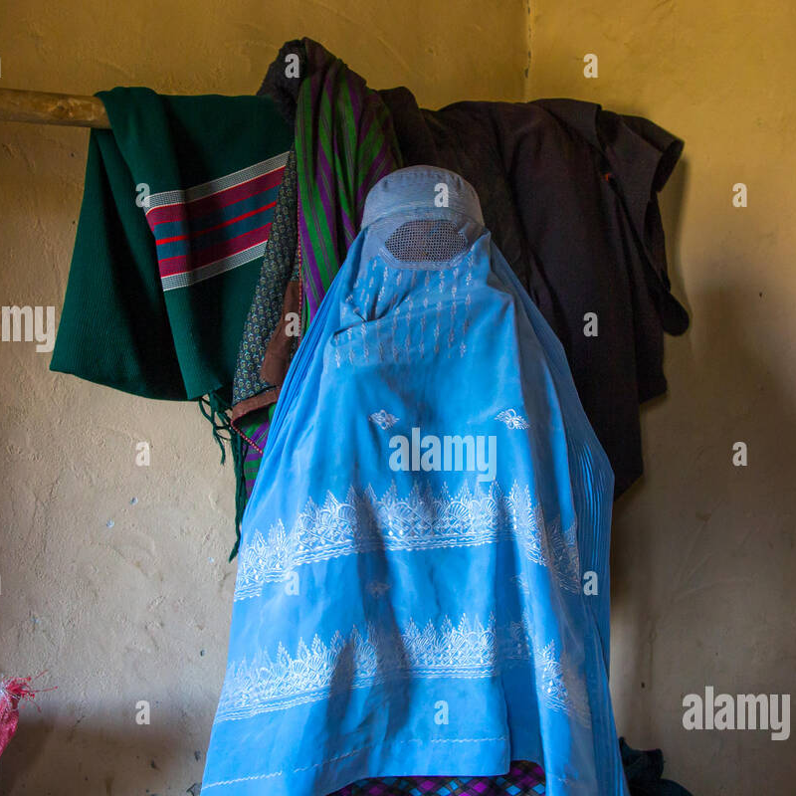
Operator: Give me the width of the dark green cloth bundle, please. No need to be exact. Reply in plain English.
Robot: The real-world width of the dark green cloth bundle is close to 0.3 m.
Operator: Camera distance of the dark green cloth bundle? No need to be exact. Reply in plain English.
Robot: The dark green cloth bundle lies at roughly 2.3 m from the camera.
